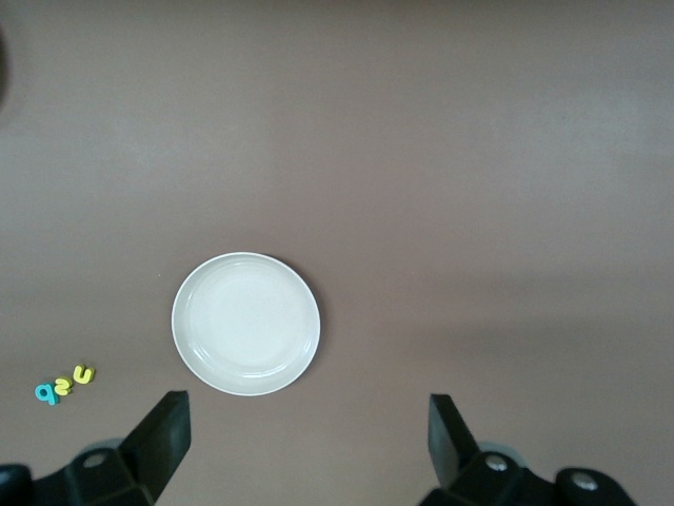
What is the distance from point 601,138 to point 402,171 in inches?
10.32

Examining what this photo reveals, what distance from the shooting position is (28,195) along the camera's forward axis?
1.786 ft

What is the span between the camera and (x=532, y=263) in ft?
1.808

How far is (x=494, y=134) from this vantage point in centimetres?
52.6

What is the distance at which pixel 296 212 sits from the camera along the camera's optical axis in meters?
0.544

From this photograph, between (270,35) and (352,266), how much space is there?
1.030ft

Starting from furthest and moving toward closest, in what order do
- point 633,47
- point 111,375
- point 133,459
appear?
1. point 111,375
2. point 633,47
3. point 133,459

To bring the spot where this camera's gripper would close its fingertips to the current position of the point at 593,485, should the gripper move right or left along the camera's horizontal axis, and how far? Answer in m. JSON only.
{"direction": "right", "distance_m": 0.069}

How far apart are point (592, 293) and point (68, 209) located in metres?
0.724

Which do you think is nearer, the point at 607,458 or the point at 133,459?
the point at 133,459

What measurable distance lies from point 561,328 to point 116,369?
63.4 centimetres

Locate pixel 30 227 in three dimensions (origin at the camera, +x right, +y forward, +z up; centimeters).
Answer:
(-42.3, 55.1, 3.8)

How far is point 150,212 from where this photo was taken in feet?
1.792

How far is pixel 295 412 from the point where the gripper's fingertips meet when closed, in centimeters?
46.0

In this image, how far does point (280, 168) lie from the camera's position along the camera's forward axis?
536 millimetres

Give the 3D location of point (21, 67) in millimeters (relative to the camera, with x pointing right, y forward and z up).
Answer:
(-410, 521, 241)

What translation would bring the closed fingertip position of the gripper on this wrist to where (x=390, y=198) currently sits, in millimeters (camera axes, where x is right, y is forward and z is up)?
(78, 376, 134)

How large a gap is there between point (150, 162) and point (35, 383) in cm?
36.5

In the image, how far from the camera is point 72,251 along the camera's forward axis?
55.5 cm

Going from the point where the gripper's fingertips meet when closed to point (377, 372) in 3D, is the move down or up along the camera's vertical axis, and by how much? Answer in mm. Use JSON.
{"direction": "down", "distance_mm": 107}

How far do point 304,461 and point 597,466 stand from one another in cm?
43.1

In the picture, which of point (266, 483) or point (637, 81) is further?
point (266, 483)

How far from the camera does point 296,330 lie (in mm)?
564

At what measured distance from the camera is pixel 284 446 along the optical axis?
596mm

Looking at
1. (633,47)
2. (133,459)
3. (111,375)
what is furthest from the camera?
(111,375)

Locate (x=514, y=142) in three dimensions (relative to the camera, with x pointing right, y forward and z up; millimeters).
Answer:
(227, 528, 145)

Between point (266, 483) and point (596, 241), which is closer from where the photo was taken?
point (596, 241)
